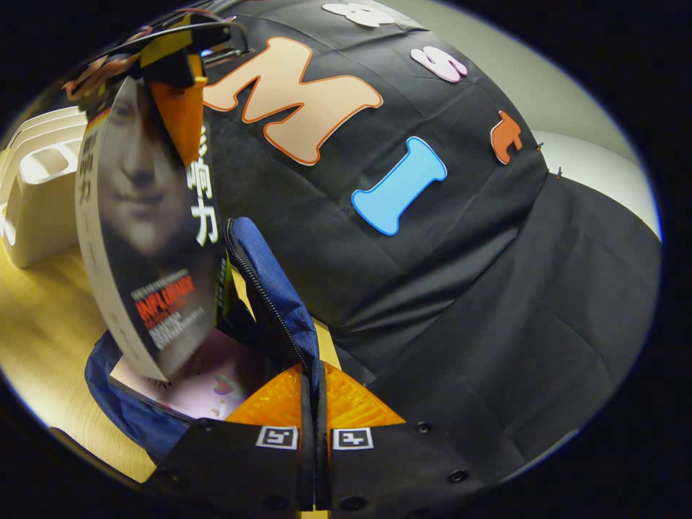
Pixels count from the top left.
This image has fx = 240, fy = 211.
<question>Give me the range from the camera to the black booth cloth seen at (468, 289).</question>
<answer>The image puts the black booth cloth seen at (468, 289) at a depth of 783 mm.</answer>
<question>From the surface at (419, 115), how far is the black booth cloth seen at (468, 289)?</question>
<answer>The segment joining the surface at (419, 115) and the black booth cloth seen at (468, 289) has a length of 684 mm.</answer>
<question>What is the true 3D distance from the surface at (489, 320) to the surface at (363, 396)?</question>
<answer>The estimated distance from the surface at (363, 396) to the surface at (489, 320) is 831 mm.</answer>
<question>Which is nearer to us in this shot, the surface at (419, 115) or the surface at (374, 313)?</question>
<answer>Weighing the surface at (419, 115) against the surface at (374, 313) for camera distance, the nearer is the surface at (419, 115).</answer>
